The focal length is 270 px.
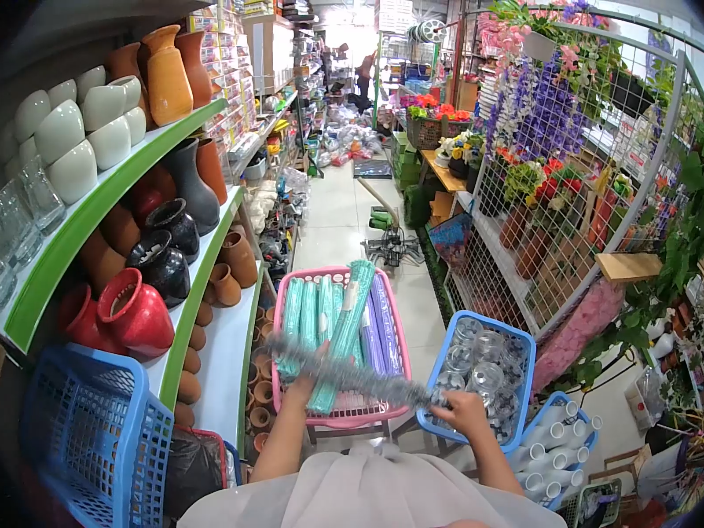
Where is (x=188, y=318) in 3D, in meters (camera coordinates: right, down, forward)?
(-0.376, 0.125, 0.527)

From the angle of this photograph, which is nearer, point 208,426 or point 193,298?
point 193,298

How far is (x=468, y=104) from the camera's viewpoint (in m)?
2.00

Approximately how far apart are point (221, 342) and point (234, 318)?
0.386 feet

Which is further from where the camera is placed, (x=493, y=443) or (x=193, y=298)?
(x=193, y=298)

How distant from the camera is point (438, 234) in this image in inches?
57.11

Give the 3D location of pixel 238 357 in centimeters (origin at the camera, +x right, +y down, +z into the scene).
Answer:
(-41.5, 33.7, 87.8)

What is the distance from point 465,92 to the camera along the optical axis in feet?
6.44

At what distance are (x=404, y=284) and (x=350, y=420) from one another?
4.919ft

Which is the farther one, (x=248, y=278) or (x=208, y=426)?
(x=248, y=278)

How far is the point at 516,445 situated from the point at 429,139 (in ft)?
6.64

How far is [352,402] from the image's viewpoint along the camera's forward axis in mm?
665

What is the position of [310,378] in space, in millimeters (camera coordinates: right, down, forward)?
(-75, 208, 454)

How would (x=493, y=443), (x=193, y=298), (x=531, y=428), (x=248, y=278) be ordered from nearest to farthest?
(x=493, y=443) < (x=193, y=298) < (x=531, y=428) < (x=248, y=278)

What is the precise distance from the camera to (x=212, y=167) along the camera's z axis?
73.2cm

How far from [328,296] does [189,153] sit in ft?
1.86

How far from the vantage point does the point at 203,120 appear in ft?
1.90

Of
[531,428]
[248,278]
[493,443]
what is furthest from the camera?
[248,278]

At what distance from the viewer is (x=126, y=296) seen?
0.40m

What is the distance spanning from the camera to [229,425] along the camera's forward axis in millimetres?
691

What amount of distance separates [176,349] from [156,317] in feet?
0.32

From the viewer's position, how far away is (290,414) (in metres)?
0.41

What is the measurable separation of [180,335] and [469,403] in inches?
23.68
